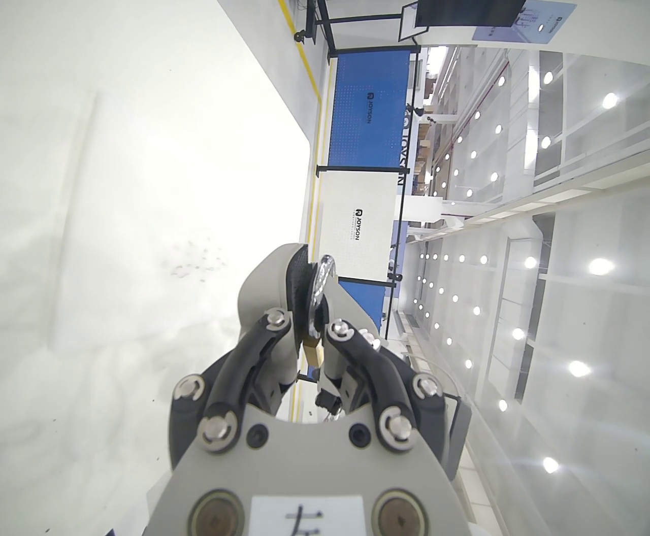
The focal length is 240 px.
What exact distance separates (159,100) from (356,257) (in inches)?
125.01

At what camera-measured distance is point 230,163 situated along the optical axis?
34.2 centimetres

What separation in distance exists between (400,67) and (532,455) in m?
7.563

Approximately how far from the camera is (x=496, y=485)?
4.929 metres

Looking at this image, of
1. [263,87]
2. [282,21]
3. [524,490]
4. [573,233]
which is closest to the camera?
[263,87]

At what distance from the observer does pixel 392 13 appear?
2.275 meters

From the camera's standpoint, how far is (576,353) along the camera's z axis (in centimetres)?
451.9

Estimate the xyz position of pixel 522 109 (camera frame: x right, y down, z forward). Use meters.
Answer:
(4.999, -3.859, 5.471)

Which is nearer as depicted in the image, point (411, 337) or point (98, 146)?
point (98, 146)

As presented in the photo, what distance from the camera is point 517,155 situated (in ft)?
18.682

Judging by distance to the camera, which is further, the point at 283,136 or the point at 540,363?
the point at 540,363

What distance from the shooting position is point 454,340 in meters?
7.542

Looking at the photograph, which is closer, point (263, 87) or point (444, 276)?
point (263, 87)

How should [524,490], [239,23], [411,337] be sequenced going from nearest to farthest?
[239,23]
[524,490]
[411,337]

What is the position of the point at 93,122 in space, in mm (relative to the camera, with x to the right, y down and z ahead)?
(-167, -110, 169)

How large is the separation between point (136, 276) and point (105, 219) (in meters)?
0.061

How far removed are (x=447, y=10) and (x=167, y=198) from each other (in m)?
2.887

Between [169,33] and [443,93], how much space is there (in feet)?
32.178

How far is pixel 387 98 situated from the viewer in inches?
117.51

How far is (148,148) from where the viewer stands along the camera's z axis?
21.8 centimetres

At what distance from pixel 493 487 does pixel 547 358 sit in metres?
3.136

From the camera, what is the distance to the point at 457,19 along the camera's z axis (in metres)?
1.878

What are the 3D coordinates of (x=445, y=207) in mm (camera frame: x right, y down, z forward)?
(3813, -1808, 7088)
